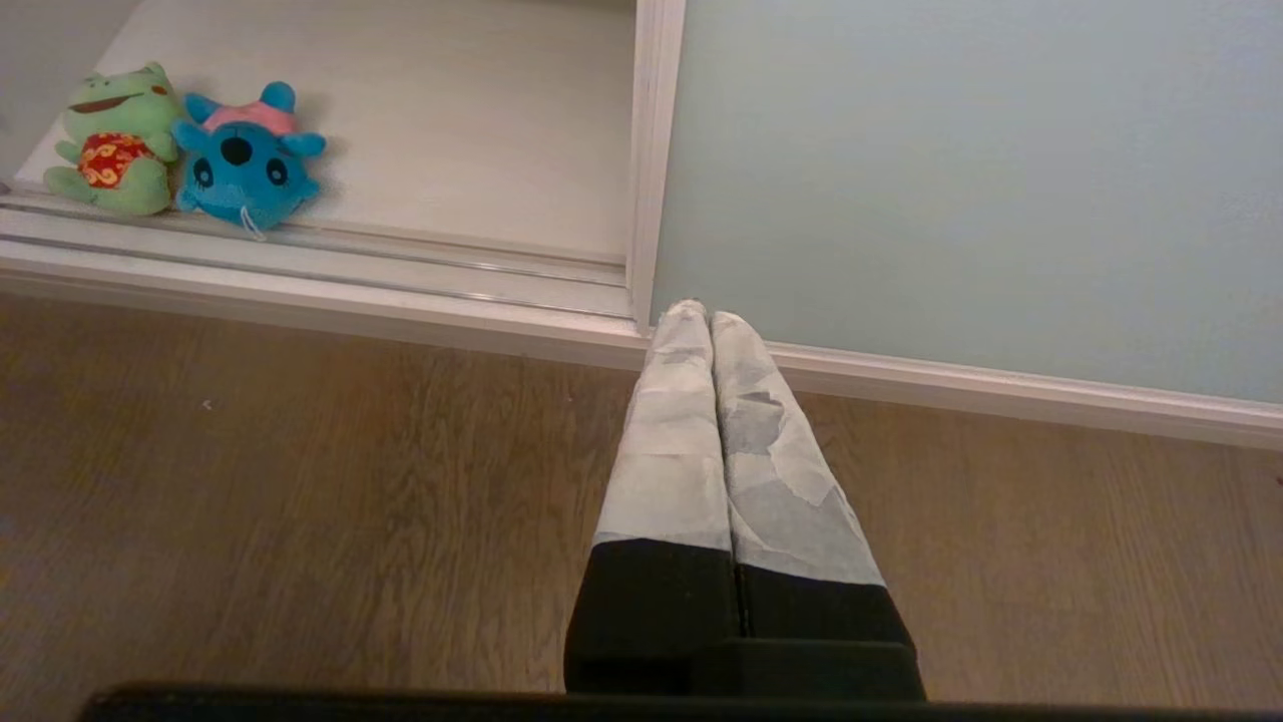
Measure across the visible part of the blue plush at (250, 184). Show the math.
True size: about 14.6 cm
Endpoints: (247, 106), (253, 233)
Apparent size = sqrt((253 - 247)^2 + (233 - 106)^2) = 127 px
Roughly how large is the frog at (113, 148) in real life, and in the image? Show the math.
True size: about 16.1 cm
Endpoints: (104, 209), (125, 73)
Apparent size = sqrt((125 - 104)^2 + (209 - 73)^2) = 138 px
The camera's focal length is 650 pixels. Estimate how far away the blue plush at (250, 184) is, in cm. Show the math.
Depth = focal length * true size / apparent size = 650 * 14.6 / 127 = 74.7 cm
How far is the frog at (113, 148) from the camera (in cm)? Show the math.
Depth = focal length * true size / apparent size = 650 * 16.1 / 138 = 75.8 cm
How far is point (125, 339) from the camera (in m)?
0.768
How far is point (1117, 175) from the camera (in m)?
0.473
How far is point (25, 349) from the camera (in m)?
0.754
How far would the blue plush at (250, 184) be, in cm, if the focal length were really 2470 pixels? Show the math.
Depth = focal length * true size / apparent size = 2470 * 14.6 / 127 = 284.0 cm
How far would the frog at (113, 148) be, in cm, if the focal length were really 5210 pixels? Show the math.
Depth = focal length * true size / apparent size = 5210 * 16.1 / 138 = 607.8 cm
